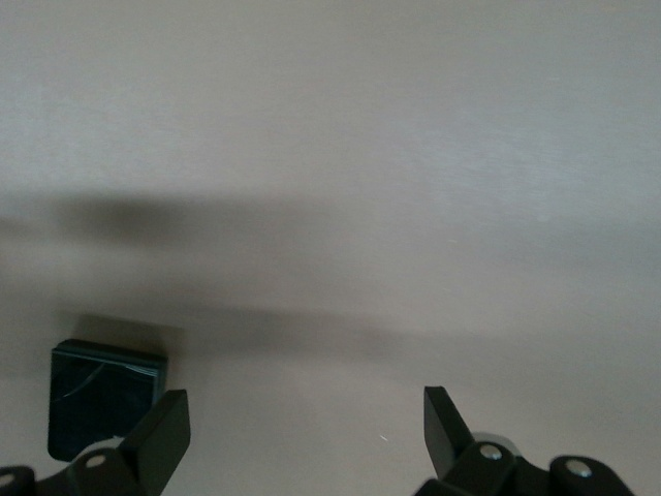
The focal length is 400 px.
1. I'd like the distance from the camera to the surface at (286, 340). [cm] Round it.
26 centimeters
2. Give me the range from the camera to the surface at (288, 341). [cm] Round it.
26 centimeters
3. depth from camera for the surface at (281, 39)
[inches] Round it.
9 inches
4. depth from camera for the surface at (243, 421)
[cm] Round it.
27 centimeters
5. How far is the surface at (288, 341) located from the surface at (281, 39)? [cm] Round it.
19 centimeters
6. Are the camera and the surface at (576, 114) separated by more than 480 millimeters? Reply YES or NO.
NO
